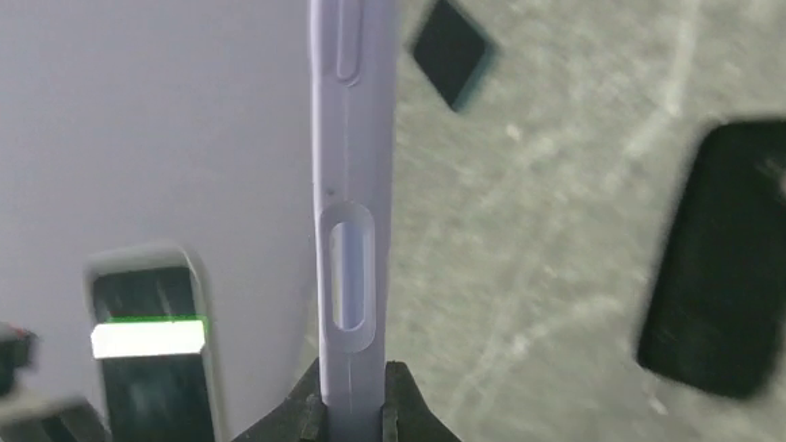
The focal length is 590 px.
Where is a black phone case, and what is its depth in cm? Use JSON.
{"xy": [739, 242], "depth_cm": 31.9}
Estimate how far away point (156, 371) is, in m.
0.257
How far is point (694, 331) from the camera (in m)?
0.333
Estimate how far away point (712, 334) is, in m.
0.324
